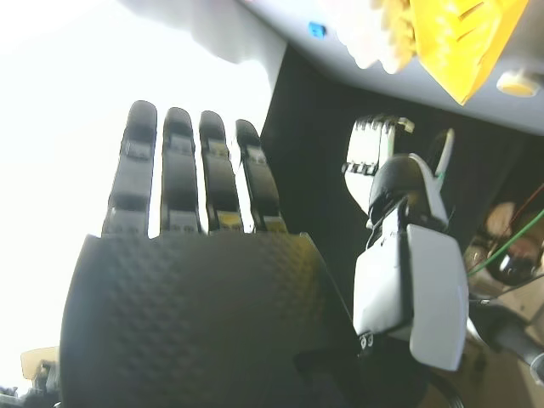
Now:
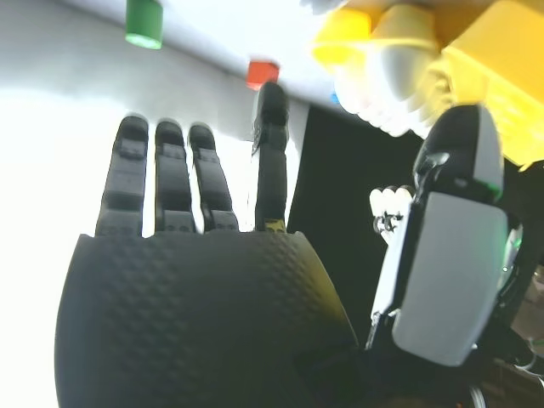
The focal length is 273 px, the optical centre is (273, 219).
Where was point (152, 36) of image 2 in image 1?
out of view
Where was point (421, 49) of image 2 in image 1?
out of view
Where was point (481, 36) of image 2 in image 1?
out of view
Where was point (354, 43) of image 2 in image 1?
out of view
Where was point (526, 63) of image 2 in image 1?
out of view
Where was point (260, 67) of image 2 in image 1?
out of view
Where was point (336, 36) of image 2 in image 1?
out of view
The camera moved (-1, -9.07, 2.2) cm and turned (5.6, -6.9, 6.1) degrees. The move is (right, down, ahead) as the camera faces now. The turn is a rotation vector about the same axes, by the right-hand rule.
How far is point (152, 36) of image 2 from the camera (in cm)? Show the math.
Same point in image 1: out of view, so can't triangulate
Depth by eye ≈ 24.5 cm
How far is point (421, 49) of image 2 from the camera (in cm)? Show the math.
Same point in image 1: out of view, so can't triangulate
Depth by eye ≈ 17.4 cm
